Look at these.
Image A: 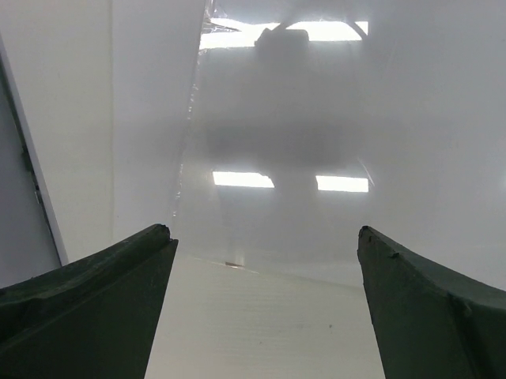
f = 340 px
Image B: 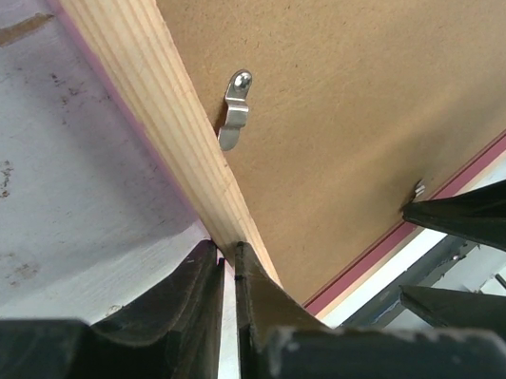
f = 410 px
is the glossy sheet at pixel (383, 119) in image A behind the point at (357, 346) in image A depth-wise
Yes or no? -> No.
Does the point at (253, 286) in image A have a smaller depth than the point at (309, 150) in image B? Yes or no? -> No.
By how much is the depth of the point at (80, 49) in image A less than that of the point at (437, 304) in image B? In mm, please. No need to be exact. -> 48
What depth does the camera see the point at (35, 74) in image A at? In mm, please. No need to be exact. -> 218
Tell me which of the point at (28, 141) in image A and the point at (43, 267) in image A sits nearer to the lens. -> point at (28, 141) in image A
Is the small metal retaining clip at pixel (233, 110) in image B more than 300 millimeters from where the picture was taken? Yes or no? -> No.
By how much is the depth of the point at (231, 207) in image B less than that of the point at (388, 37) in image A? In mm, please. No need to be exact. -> 57
